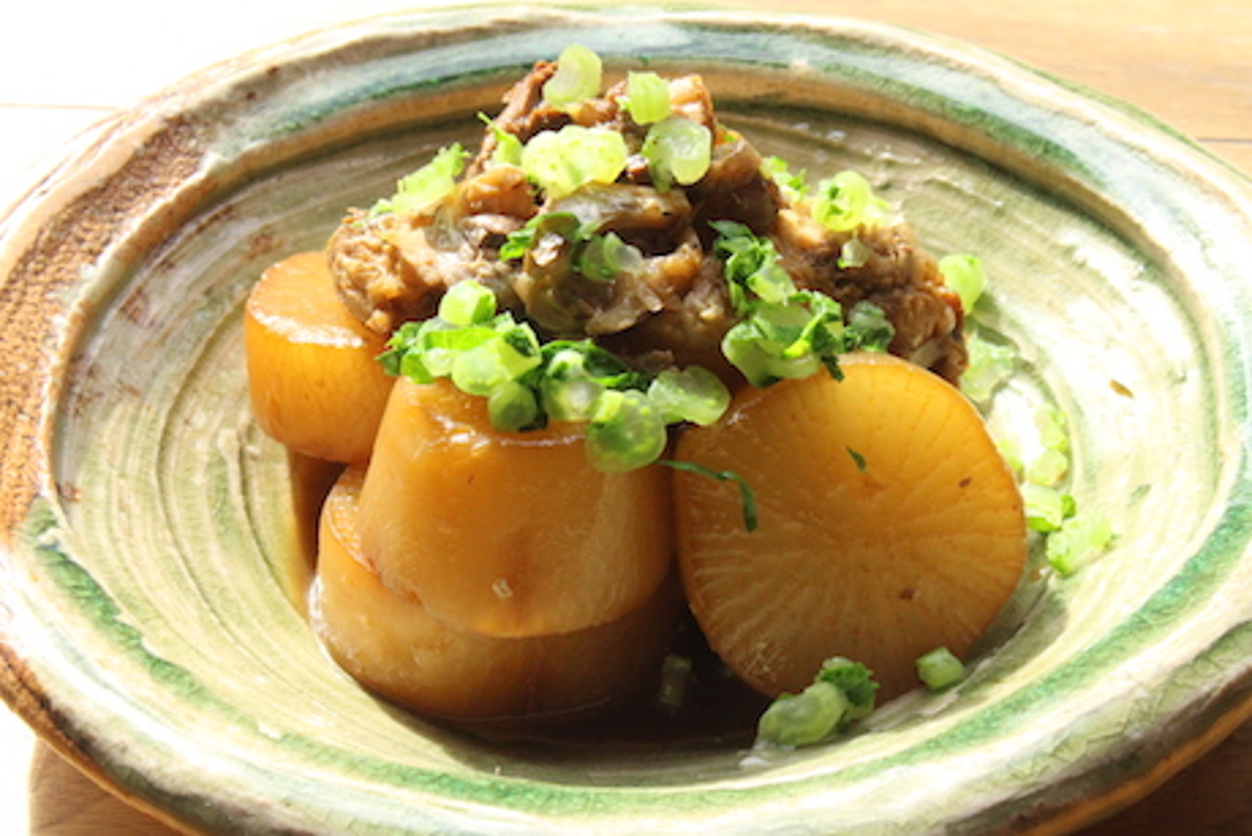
In the real world, the longest dimension of the chopped green onion at (820,706) is about 1.8 centimeters.
The depth of the chopped green onion at (820,706) is 27.6 centimeters.
Physically, the simmered daikon radish at (472,657) is about 5.3 centimeters in length.
The chopped green onion at (820,706) and the simmered daikon radish at (472,657) sit about 5.4 centimeters from each other.
